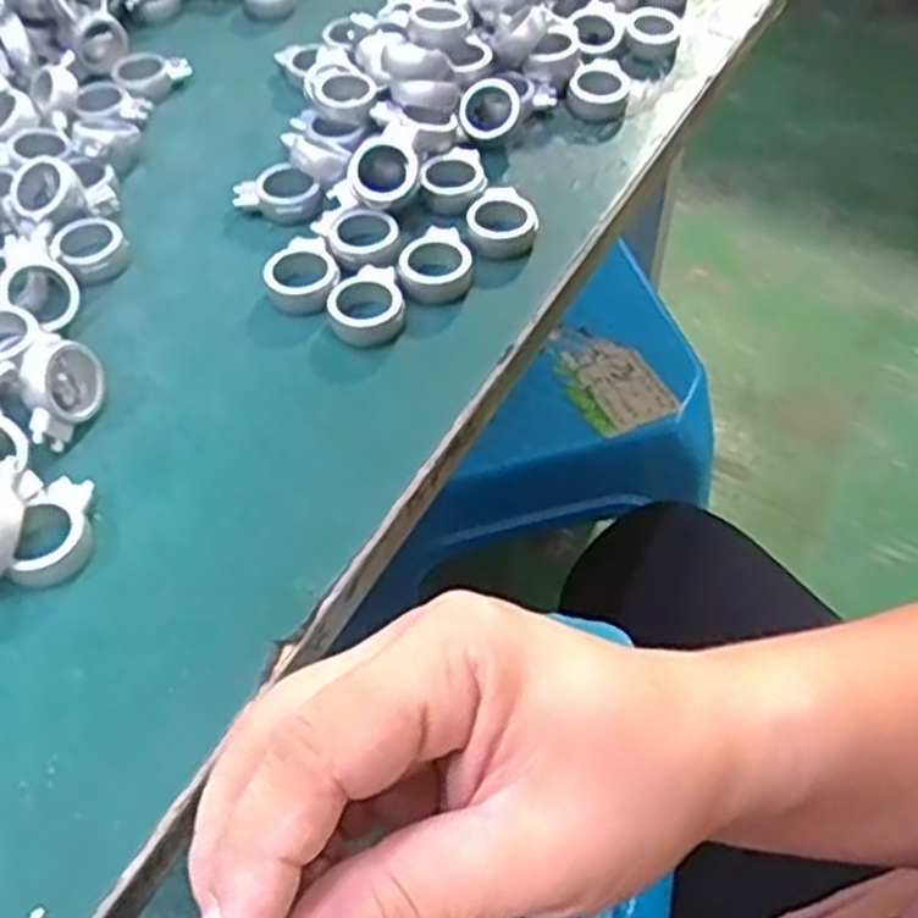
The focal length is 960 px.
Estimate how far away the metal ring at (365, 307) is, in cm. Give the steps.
Edges: (366, 266), (365, 348)
Actual span ≈ 2.8 cm
Span in pixels = sqrt((366 - 365)^2 + (348 - 266)^2) = 82 px
Distance = focal length * actual span / span in pixels = 960 * 2.8 / 82 = 32.8 cm
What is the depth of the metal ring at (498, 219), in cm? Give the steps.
Edges: (465, 223), (539, 223)
Actual span ≈ 2.8 cm
Span in pixels = 539 - 465 = 74 px
Distance = focal length * actual span / span in pixels = 960 * 2.8 / 74 = 36.3 cm
